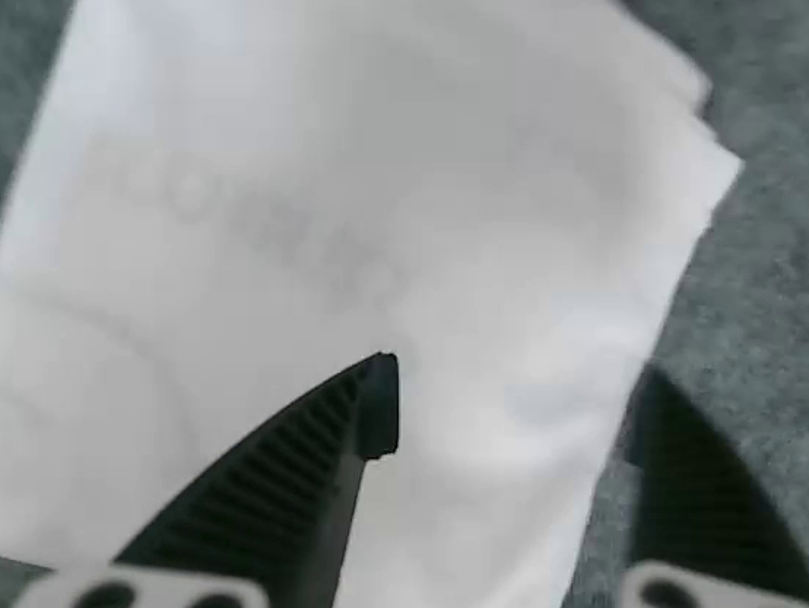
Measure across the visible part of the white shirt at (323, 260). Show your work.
True size ≈ 16.0 cm
Endpoints: (19, 162), (643, 365)
Apparent size = √((643 − 19)² + (365 − 162)²) = 656 px
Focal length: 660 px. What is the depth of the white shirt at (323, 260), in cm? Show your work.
Distance = focal length × true size / apparent size = 660 × 16.0 / 656 = 16.1 cm
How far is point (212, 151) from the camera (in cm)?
15.5
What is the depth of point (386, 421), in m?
0.12
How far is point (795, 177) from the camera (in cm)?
18.1
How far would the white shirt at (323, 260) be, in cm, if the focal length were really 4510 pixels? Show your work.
Distance = focal length × true size / apparent size = 4510 × 16.0 / 656 = 110.0 cm
